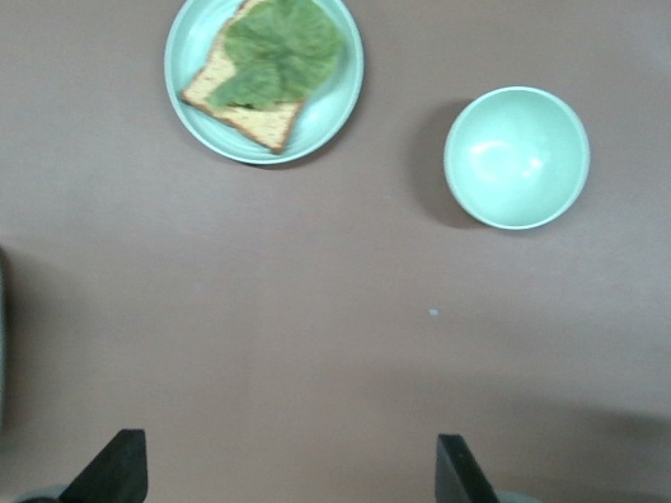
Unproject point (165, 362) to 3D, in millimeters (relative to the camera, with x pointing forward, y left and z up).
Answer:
(530, 186, -122)

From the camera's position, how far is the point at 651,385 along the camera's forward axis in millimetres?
531

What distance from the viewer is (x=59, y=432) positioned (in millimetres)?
531

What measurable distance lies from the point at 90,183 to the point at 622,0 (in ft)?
1.93

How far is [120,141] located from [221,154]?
111mm

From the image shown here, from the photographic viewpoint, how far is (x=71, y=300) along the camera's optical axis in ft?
1.73

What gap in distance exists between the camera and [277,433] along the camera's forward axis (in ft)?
1.74

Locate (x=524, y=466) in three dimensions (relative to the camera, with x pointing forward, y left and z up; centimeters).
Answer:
(53.2, -20.7, -23.7)

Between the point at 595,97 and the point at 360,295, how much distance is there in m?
0.32

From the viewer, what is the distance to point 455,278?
52.9 centimetres

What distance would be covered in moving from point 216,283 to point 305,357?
125mm

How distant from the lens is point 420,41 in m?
0.52

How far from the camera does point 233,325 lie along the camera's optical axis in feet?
1.74

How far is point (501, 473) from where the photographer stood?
0.53 m

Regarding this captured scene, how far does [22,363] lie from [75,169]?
0.22 meters

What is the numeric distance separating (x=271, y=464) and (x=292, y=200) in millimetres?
291

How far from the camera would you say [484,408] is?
53.1cm

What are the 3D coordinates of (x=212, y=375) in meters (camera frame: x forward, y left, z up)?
(0.530, 0.134, -0.136)
